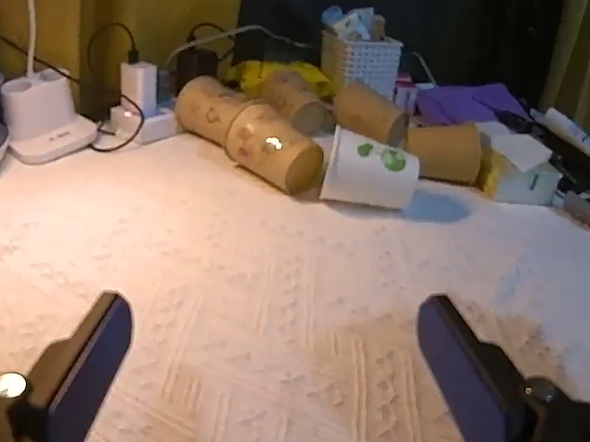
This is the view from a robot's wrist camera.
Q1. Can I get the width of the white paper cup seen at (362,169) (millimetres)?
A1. 58 mm.

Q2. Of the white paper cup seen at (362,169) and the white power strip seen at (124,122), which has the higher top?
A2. The white paper cup.

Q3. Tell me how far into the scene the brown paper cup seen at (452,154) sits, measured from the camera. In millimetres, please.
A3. 439 mm.

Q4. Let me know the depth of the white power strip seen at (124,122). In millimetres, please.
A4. 500 mm.

